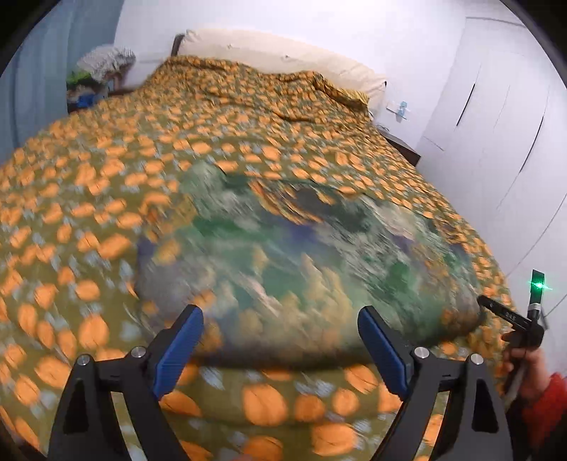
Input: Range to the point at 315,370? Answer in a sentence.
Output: Along the camera's viewing axis, the point at 315,370 is 188 mm out.
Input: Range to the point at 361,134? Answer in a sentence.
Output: Along the camera's viewing axis, the point at 361,134 is 1042 mm out.
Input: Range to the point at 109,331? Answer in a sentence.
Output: Along the camera's viewing axis, the point at 109,331 is 152 mm out.
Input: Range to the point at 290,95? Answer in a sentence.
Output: Along the camera's viewing axis, the point at 290,95 is 1067 mm out.
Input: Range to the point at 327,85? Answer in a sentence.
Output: Along the camera's viewing axis, the point at 327,85 is 1134 mm out.
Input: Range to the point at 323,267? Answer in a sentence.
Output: Along the camera's viewing axis, the point at 323,267 is 217 mm out.
